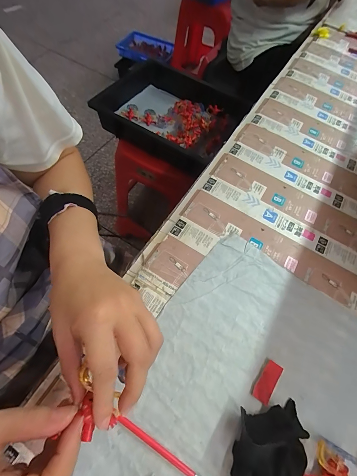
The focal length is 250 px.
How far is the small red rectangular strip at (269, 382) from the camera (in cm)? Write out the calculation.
Edge pixels: (275, 362), (257, 400)
Physical size ≈ 4.6 cm
Apparent size = √((275 − 257)² + (400 − 362)²) = 42 px
Distance from the camera = focal length × physical size / apparent size = 250 × 4.6 / 42 = 27.4 cm
